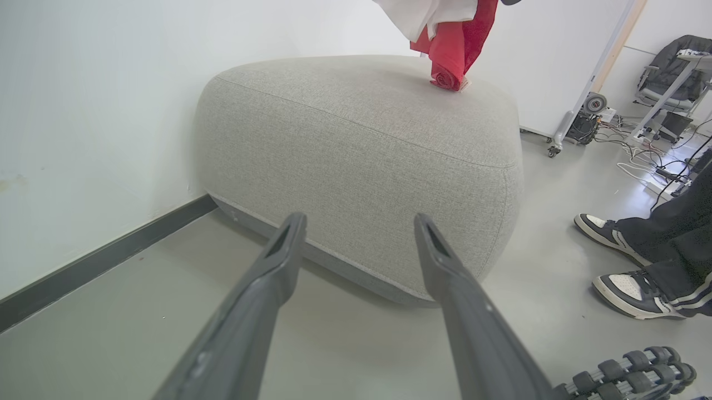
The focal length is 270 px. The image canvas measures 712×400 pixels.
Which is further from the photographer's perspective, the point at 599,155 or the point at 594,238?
the point at 599,155

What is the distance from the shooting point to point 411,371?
1.384ft

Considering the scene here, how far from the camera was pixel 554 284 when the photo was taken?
643 millimetres

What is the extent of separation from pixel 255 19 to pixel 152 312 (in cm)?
56.8

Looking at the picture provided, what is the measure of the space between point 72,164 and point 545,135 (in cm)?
192.2

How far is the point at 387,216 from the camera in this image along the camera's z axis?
0.362 meters

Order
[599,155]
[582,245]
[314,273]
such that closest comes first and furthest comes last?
[314,273]
[582,245]
[599,155]

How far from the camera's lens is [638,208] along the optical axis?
112.2cm

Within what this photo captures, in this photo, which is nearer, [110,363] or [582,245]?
[110,363]

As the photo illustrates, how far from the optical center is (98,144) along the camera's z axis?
0.379 m

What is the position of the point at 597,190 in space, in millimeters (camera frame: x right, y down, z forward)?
(1098, -99, 1190)

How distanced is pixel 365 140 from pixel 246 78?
8.99 inches

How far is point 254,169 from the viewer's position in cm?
42.3

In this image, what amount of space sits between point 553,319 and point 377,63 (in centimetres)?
68.8

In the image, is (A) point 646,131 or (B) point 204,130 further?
(A) point 646,131

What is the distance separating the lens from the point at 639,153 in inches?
76.73

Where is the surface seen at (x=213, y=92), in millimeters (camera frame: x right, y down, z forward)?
(-227, -190, 420)

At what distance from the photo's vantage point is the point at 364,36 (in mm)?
882

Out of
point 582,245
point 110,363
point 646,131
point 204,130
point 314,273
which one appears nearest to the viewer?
point 110,363

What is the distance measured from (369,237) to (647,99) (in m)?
4.035

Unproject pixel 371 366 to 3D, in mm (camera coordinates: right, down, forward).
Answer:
(23, 242, 416)

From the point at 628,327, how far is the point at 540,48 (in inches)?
54.59

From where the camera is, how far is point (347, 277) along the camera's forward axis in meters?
0.464
